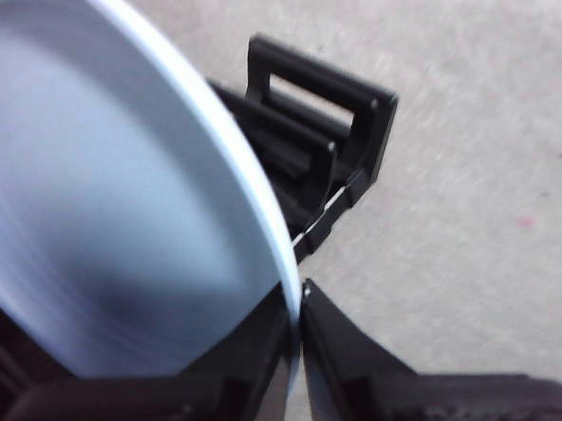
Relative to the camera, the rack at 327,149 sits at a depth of 24.9 cm.
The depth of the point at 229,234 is 13.1 cm.
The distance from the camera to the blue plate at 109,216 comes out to 14.9 cm.
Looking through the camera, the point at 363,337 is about 9.3 cm away.
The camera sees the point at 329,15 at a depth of 48.9 cm.
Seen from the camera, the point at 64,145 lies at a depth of 14.2 cm.
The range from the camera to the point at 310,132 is 25.5 cm.
